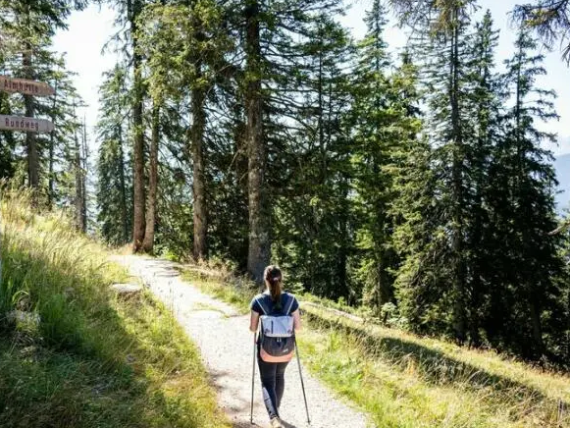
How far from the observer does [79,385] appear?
3.63m

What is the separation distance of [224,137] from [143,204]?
228 inches

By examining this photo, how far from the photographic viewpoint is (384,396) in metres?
6.29

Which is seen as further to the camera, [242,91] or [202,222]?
[202,222]

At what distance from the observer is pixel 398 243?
2346cm

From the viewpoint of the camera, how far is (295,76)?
508 inches

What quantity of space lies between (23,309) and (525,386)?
10.1 m

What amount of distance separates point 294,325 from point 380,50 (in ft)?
77.4

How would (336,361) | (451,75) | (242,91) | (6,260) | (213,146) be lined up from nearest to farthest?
(6,260) → (336,361) → (242,91) → (213,146) → (451,75)

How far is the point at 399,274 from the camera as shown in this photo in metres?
23.2

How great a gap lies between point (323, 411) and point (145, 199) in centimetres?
1727

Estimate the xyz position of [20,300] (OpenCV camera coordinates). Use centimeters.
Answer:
(-289, 95, 464)

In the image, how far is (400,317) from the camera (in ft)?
73.9

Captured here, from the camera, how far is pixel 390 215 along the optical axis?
25649mm

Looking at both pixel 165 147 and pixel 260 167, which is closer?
pixel 260 167

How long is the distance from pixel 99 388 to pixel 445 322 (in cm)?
2207

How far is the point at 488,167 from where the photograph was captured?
22099 mm

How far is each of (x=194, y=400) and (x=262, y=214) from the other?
894 centimetres

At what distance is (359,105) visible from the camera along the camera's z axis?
13761 mm

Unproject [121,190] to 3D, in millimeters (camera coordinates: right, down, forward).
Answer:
(-13869, -1931, 36727)

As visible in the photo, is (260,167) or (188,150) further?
(188,150)

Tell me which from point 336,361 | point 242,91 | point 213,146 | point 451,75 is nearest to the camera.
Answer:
point 336,361

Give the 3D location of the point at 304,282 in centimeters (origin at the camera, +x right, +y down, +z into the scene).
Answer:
(139, 495, 3171)
